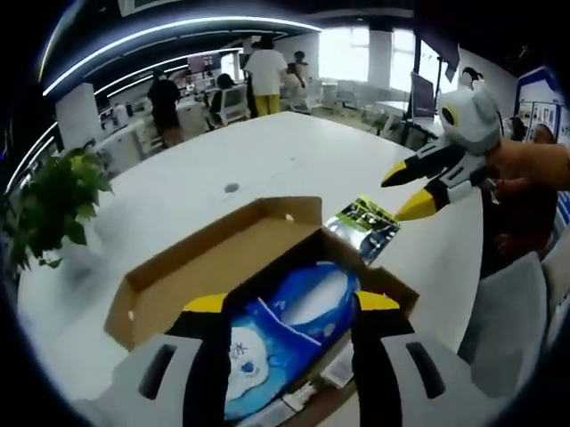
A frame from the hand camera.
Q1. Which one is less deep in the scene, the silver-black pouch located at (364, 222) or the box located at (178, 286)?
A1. the box

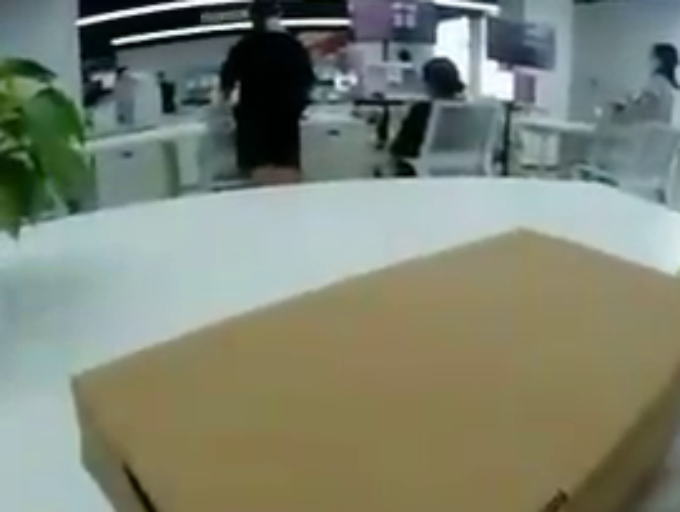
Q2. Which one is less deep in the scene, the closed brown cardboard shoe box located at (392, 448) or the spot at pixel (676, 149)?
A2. the closed brown cardboard shoe box located at (392, 448)

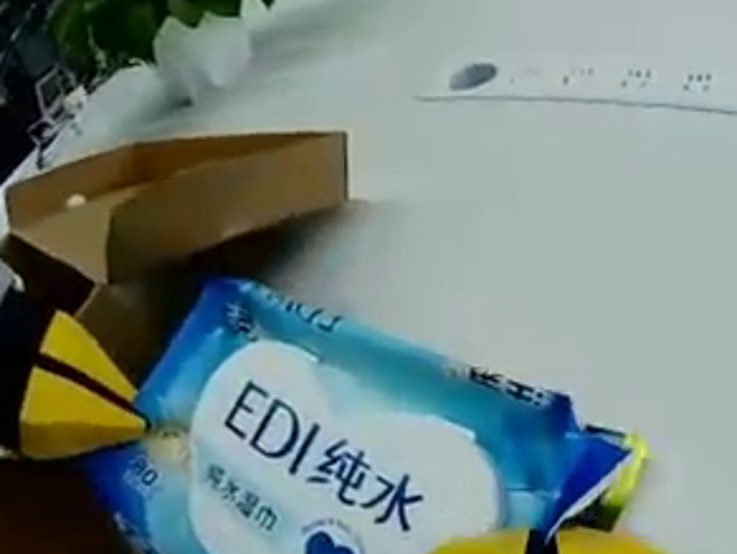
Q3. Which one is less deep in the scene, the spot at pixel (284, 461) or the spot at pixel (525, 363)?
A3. the spot at pixel (284, 461)

